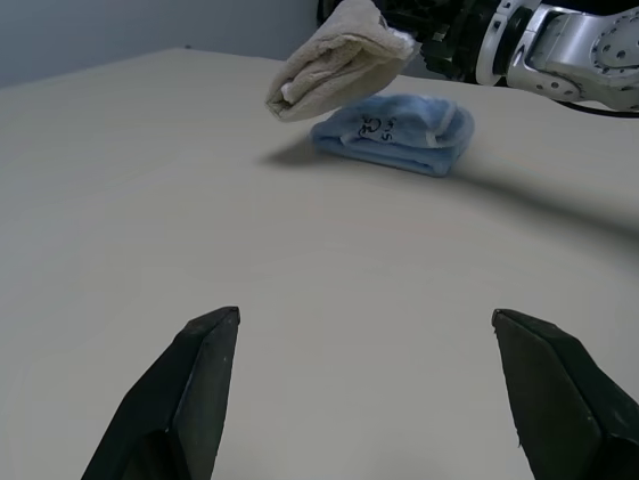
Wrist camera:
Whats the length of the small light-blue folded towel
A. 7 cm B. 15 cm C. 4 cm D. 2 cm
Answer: B
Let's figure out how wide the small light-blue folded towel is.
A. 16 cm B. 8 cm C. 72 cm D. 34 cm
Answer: B
